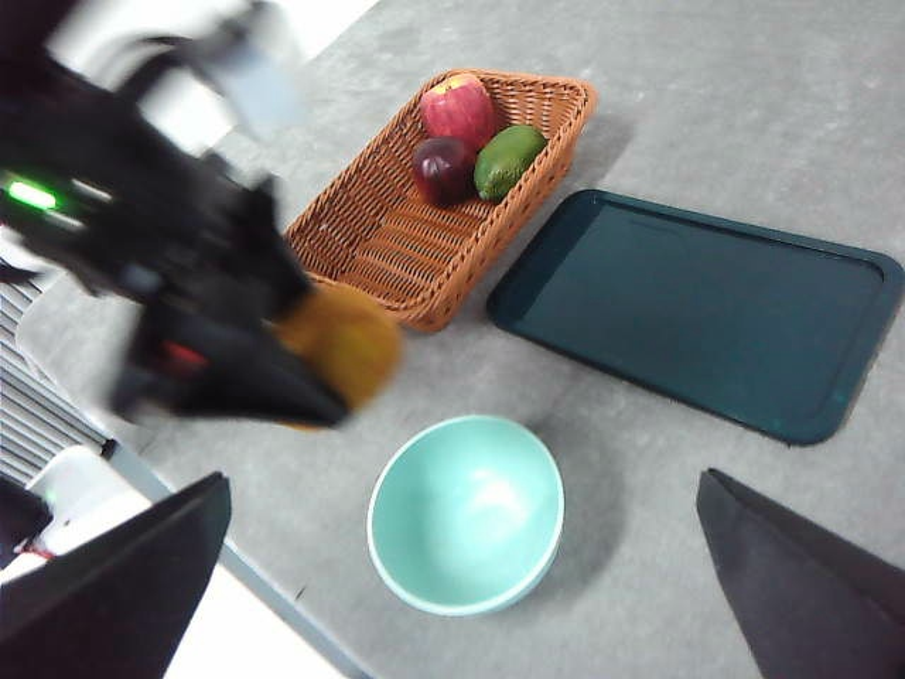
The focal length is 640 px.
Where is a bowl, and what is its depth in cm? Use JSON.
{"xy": [467, 512], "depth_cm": 42.3}
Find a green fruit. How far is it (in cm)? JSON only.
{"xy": [506, 160], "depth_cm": 54.6}
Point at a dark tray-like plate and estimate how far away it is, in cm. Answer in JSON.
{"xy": [700, 309], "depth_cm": 46.3}
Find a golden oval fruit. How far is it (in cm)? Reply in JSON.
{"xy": [340, 347], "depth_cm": 28.6}
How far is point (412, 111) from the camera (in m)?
0.629
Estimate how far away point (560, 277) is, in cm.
52.1
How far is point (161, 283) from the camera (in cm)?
24.4
